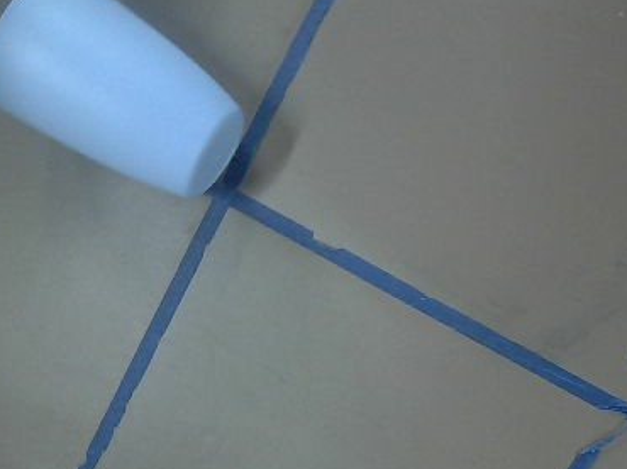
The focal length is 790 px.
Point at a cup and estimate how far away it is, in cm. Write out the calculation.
Pixel: (77, 66)
Edge pixels: (74, 149), (154, 29)
Apparent size = sqrt((154 - 74)^2 + (149 - 29)^2) = 144 px
Actual size: about 7.0 cm
Distance from the camera = focal length * actual size / apparent size = 790 * 7.0 / 144 = 38.4 cm
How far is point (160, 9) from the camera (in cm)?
42.9
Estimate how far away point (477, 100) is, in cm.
41.5
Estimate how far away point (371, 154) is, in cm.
42.3
